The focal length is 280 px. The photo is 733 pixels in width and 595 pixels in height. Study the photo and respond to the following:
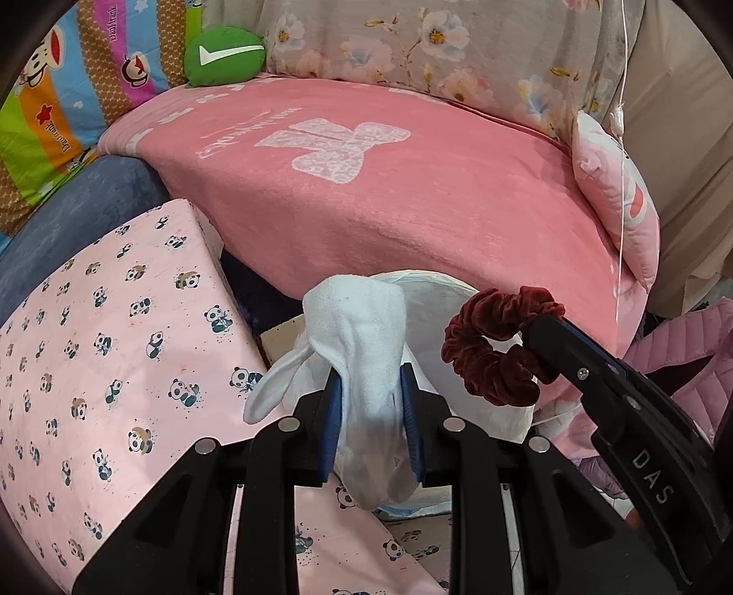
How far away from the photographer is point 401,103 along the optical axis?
2.062 feet

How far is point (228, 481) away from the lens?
0.063 m

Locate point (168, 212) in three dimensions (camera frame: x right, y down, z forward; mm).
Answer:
(-337, -144, 359)

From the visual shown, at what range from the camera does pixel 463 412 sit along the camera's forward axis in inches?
13.47

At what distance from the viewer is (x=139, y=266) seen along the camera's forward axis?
0.948 feet

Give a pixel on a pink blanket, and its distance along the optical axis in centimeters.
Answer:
(389, 205), 34.9 centimeters

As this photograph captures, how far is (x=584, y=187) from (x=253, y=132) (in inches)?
26.89

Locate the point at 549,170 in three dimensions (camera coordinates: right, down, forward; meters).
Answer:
(0.407, -0.299, 0.510)

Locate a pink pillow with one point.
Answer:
(619,192)

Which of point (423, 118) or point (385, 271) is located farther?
point (423, 118)

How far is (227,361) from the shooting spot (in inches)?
9.58

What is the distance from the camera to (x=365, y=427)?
10.4 cm

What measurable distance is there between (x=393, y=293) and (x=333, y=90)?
2.710 ft

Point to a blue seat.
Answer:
(58,229)

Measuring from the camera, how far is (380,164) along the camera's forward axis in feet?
1.346

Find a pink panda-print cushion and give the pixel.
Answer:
(100, 320)

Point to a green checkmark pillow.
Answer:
[225, 54]

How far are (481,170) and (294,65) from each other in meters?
0.892

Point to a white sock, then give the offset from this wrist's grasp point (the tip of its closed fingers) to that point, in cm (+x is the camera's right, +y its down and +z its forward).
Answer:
(361, 333), offset (-0.4, -2.2, -2.2)

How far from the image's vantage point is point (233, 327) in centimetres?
26.7

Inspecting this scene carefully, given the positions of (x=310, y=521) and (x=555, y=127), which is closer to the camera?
(x=310, y=521)

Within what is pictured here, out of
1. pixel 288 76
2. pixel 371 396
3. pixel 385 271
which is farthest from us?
pixel 288 76

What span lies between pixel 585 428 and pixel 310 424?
0.532 m
